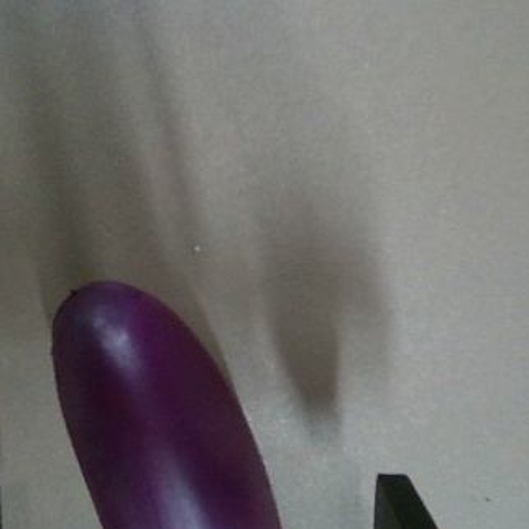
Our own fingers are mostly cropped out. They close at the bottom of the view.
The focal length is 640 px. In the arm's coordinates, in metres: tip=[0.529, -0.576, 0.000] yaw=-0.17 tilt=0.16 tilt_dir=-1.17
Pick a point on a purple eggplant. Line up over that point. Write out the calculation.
Purple eggplant: pixel (170, 460)
Going straight down, the gripper lands at: (188, 510)
Offset right in the image ≈ -0.004 m
Offset up in the image ≈ 0.029 m
Image right, in the arm's axes = (cos(yaw), sin(yaw)) = (cos(-0.17), sin(-0.17)) = (0.986, -0.169)
Image up, in the arm's axes = (-sin(yaw), cos(yaw)) = (0.169, 0.986)
Move = offset right * image right + offset up * image up = -0.004 * (0.986, -0.169) + 0.029 * (0.169, 0.986) = (0.001, 0.029) m
Target = tip + move = (0.529, -0.576) + (0.001, 0.029) = (0.530, -0.547) m
Distance to move = sqrt(0.001^2 + 0.029^2) = 0.029 m
Lined up before moving (within 0.02 m)? 0.029 >= 0.02, so no
